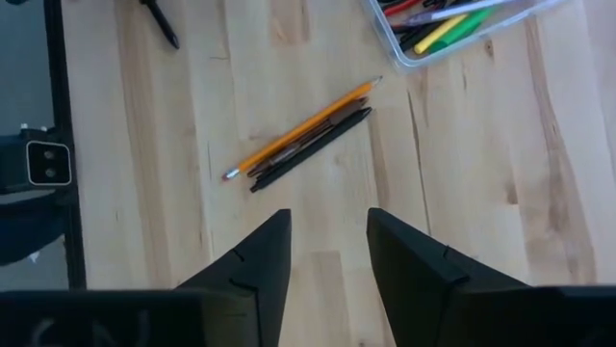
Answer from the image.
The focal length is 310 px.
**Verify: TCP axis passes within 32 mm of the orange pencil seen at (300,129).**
Yes.

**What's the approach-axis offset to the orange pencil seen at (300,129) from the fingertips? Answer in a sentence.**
The approach depth from the fingertips to the orange pencil seen at (300,129) is about 21.6 cm.

